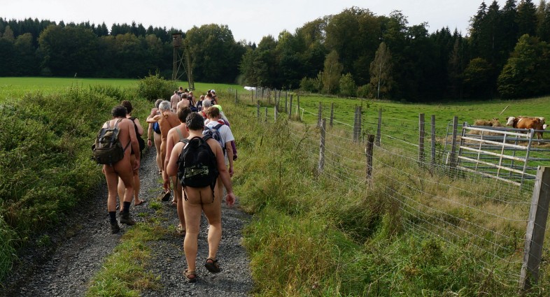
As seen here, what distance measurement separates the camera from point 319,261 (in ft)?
14.1

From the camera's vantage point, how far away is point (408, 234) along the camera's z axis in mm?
5355

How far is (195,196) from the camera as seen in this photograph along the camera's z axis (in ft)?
14.6

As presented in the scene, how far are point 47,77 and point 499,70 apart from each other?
7602 cm

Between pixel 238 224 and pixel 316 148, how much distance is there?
4.60 metres

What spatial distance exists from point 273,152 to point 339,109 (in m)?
25.0

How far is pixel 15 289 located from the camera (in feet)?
14.7

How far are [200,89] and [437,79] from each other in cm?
4381

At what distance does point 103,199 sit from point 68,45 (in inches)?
3184

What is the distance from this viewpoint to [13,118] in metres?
9.03

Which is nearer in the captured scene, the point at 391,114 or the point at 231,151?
the point at 231,151

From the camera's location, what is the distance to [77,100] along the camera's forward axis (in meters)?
15.3

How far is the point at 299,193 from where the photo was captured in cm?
711

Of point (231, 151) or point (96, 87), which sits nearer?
point (231, 151)

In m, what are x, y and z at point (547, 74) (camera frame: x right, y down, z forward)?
(41.94, -11.41, 61.66)

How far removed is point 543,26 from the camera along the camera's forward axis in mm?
68375

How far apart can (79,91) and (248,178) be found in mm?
11469

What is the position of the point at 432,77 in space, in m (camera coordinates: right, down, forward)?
(28.54, -12.84, 72.81)

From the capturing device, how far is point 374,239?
546cm

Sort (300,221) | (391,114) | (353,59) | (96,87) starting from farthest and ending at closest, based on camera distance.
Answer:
1. (353,59)
2. (391,114)
3. (96,87)
4. (300,221)

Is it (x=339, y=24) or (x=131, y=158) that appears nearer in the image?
(x=131, y=158)

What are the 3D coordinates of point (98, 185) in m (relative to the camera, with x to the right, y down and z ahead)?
(-3.88, 0.81, 8.79)

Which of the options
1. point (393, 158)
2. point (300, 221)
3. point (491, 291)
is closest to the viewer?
point (491, 291)
